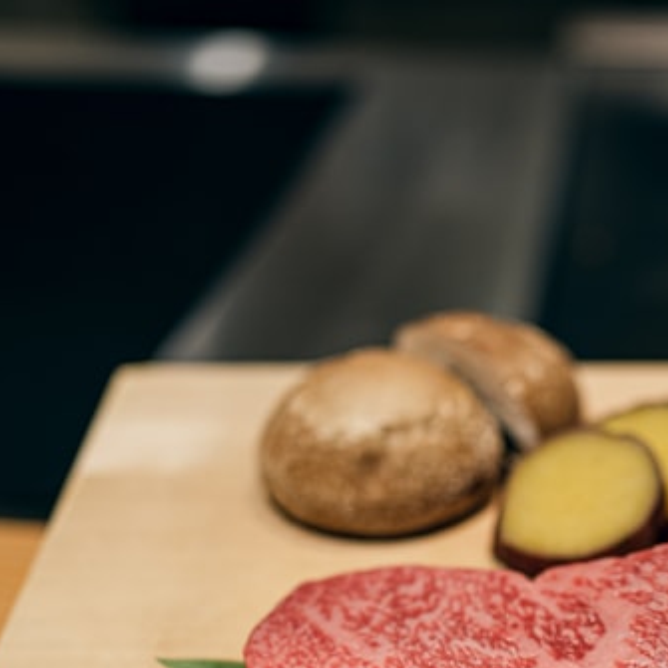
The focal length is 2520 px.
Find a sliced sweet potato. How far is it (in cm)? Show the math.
Pixel: (579, 501)
Edge pixels: (493, 535), (657, 469)
Size in the image = sqrt((657 - 493)^2 + (535 - 469)^2) = 177 px
Actual size: about 4.4 cm
Distance = focal length * actual size / size in the image = 2520 * 4.4 / 177 = 62.6 cm
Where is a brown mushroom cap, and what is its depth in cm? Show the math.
Pixel: (379, 445)
Edge pixels: (260, 445), (503, 445)
Size in the image = 503 - 260 = 243 px
Actual size: about 6.2 cm
Distance = focal length * actual size / size in the image = 2520 * 6.2 / 243 = 64.3 cm
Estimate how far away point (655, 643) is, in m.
0.560
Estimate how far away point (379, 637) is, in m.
0.572
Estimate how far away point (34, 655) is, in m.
0.601
